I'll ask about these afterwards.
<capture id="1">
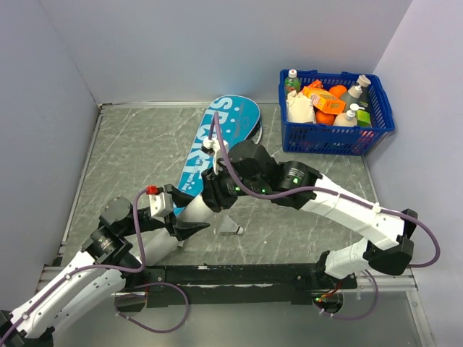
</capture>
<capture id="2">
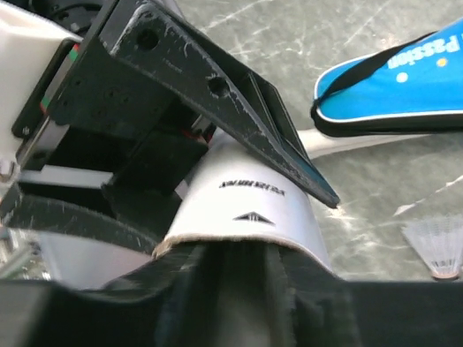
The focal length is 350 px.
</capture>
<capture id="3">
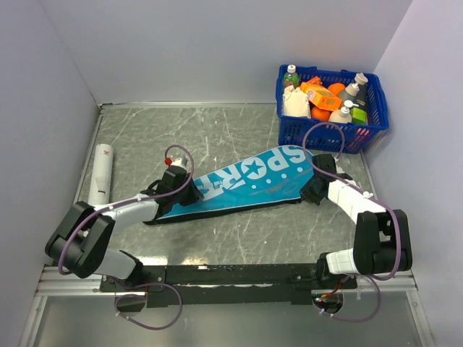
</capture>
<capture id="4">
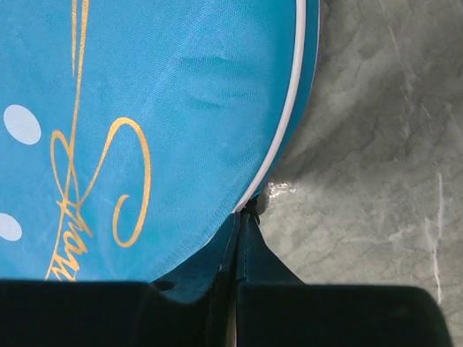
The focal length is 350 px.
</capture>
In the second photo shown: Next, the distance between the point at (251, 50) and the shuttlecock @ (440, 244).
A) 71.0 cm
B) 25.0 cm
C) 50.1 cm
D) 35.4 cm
D) 35.4 cm
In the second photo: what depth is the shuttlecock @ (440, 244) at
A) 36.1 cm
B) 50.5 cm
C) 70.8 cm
A) 36.1 cm
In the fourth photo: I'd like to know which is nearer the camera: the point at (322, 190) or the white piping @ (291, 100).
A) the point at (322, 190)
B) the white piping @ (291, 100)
B) the white piping @ (291, 100)
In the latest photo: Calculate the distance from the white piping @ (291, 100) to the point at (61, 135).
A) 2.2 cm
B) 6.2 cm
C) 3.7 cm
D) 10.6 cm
D) 10.6 cm
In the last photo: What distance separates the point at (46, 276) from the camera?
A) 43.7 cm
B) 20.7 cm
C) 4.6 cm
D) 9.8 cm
B) 20.7 cm
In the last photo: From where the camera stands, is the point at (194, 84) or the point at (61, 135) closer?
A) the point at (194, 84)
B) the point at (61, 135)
A) the point at (194, 84)
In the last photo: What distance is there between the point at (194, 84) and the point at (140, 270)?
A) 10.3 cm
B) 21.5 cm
A) 10.3 cm
